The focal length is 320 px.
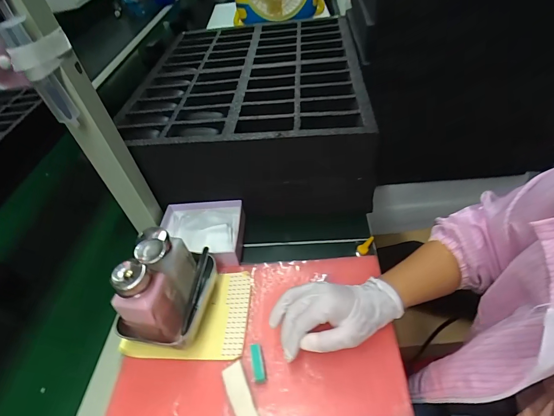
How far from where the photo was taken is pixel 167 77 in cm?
62.8

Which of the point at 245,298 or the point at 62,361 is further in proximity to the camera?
the point at 62,361

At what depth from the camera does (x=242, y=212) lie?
0.561 meters

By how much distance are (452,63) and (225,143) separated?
0.594m

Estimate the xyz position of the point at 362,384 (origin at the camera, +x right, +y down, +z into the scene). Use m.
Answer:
(0.098, 0.201, 0.370)

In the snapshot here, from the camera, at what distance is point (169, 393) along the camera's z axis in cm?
38.4

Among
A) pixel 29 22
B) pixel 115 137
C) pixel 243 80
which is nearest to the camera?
pixel 29 22

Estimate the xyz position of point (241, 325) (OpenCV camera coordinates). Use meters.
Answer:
(-0.047, 0.156, 0.432)

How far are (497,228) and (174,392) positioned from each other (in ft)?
1.371

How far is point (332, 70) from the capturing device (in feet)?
1.906

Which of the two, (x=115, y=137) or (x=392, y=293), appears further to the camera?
(x=115, y=137)

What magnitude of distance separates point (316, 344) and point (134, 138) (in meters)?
0.394

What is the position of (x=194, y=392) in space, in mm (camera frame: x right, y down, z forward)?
(-98, 218, 384)

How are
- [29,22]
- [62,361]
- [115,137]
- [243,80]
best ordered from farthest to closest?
[62,361], [243,80], [115,137], [29,22]

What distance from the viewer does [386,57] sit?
728mm

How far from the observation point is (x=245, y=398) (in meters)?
0.367

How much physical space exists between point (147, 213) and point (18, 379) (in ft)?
2.114

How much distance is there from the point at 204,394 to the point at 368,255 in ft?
0.958

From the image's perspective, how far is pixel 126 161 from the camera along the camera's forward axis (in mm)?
458

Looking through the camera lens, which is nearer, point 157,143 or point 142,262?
point 142,262

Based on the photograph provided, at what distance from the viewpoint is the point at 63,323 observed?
0.878 meters

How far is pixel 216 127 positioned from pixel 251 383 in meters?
0.362

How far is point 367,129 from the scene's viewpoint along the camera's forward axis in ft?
1.471
